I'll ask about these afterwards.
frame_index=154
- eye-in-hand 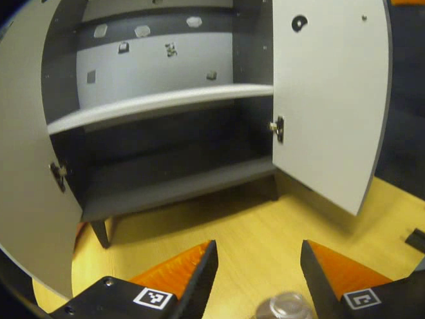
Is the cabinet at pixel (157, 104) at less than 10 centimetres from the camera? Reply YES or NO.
NO
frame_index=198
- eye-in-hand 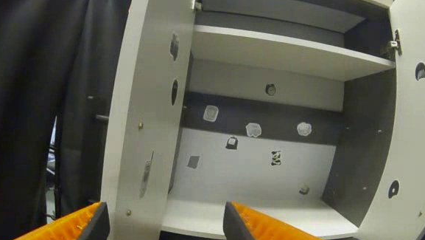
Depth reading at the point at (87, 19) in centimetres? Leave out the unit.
66.3
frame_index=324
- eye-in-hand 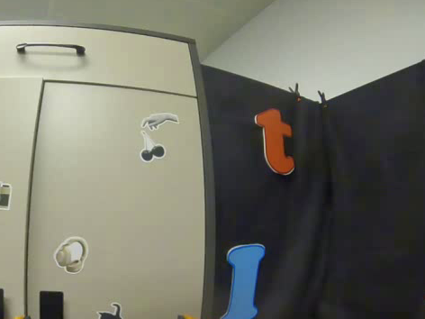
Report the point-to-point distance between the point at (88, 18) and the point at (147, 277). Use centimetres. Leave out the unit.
169.1
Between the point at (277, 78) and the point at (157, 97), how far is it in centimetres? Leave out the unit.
115.7
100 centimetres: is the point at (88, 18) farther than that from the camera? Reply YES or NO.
YES
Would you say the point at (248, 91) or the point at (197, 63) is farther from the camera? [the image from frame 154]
point at (197, 63)
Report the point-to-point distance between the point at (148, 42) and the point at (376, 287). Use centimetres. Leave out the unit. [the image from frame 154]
70.2
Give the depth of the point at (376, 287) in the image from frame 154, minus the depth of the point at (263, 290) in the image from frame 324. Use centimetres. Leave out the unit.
-62.6
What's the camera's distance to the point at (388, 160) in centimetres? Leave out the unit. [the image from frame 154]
74.1
